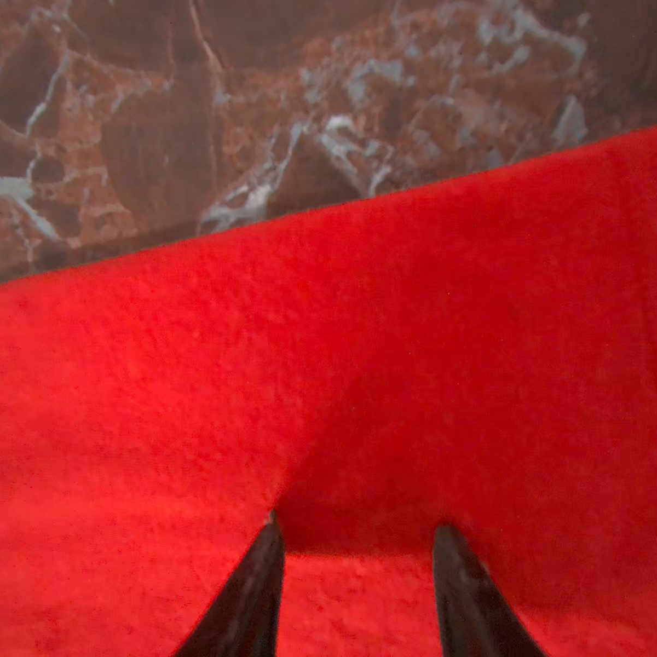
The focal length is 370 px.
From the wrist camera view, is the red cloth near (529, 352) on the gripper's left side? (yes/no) no
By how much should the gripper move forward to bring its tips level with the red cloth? 0.5 in
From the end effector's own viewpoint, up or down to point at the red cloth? up
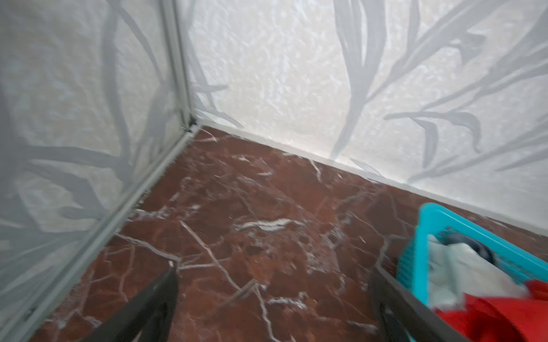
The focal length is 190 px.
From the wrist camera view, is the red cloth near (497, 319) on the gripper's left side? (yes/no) no
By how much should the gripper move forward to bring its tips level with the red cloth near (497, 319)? 1.5 in
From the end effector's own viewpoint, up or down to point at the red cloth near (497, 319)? down
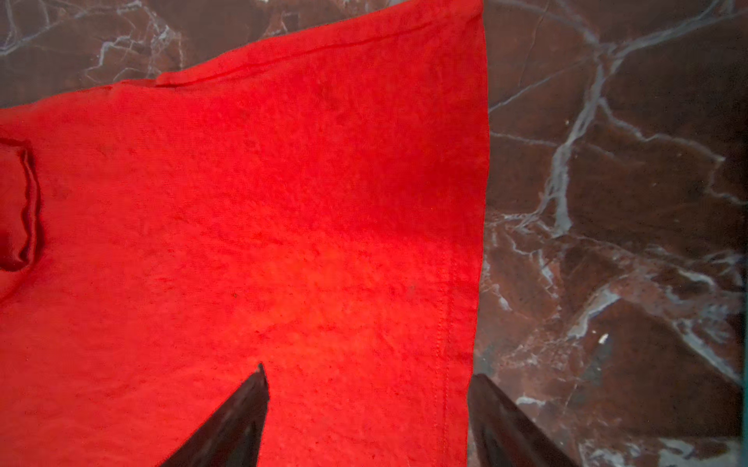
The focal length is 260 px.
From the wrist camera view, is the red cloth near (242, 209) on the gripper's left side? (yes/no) yes
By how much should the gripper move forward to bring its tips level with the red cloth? 3.5 in
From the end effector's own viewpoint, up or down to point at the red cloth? up
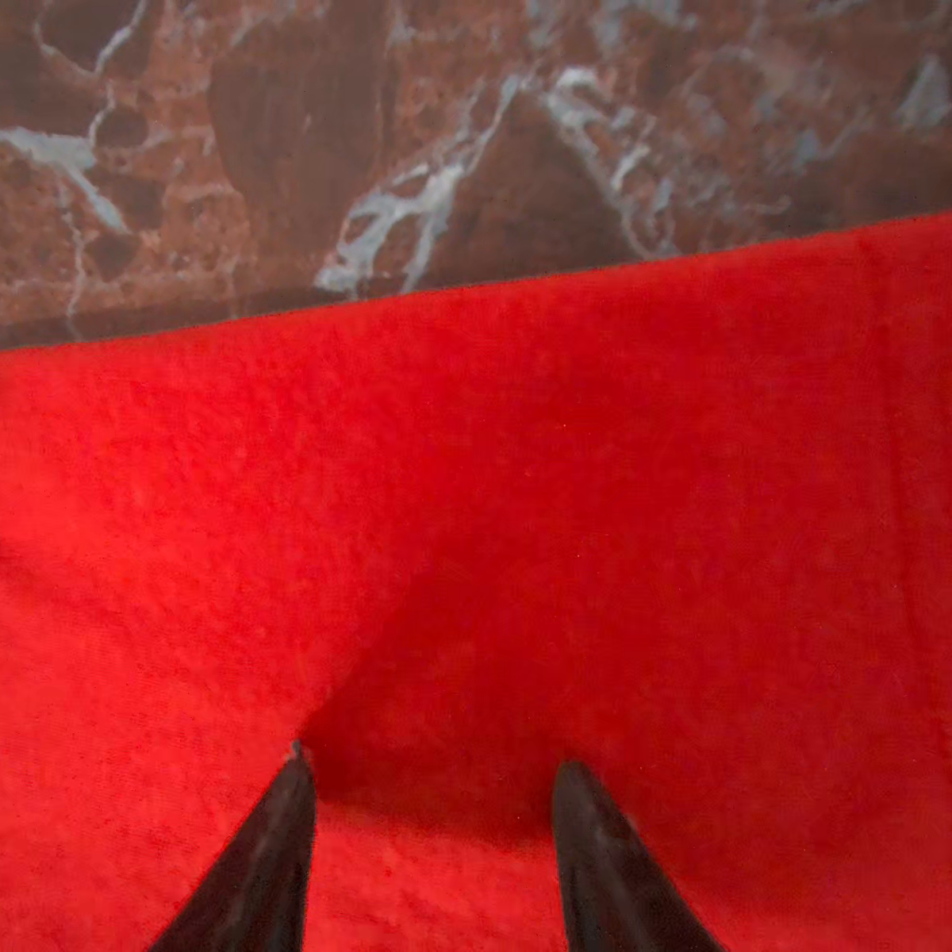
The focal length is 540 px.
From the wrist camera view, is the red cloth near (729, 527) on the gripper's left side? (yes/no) no
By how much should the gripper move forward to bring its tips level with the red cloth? 0.3 in
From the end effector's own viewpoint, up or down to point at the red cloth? up
